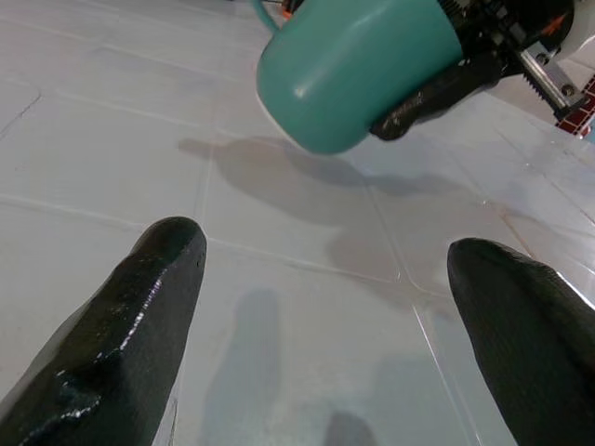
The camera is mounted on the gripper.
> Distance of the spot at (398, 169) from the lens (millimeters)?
About 292 mm
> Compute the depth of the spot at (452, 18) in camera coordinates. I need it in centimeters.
About 17.7 cm
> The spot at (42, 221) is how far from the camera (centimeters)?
About 16.2 cm
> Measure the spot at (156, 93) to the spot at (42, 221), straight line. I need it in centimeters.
About 15.5 cm
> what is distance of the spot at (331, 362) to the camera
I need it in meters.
About 0.147 m
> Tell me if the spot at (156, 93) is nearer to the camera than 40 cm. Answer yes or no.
Yes
